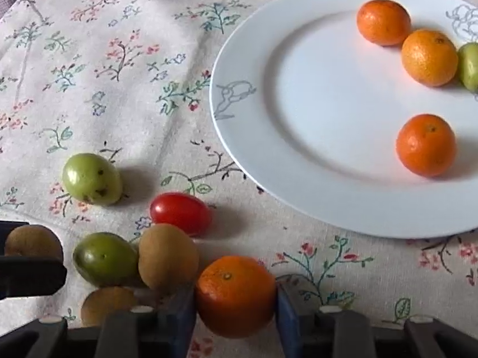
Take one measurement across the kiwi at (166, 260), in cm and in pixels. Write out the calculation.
Physical size ≈ 2.7 cm
Edge pixels: (138, 260), (200, 260)
Size in the image = 200 - 138 = 62 px
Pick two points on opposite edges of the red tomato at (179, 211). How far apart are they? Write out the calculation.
Physical size ≈ 3.1 cm
Edge pixels: (151, 201), (211, 223)
Size in the image = sqrt((211 - 151)^2 + (223 - 201)^2) = 64 px
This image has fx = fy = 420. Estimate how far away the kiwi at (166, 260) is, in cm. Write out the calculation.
Depth = focal length * physical size / size in the image = 420 * 2.7 / 62 = 18.3 cm
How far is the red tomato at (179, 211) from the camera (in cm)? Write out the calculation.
Depth = focal length * physical size / size in the image = 420 * 3.1 / 64 = 20.3 cm
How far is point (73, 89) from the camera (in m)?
0.289
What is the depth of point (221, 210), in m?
0.208
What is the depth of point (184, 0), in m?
0.313
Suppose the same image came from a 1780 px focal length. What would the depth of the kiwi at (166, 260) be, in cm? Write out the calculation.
Depth = focal length * physical size / size in the image = 1780 * 2.7 / 62 = 77.5 cm
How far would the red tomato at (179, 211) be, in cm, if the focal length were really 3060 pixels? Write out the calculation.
Depth = focal length * physical size / size in the image = 3060 * 3.1 / 64 = 148.2 cm
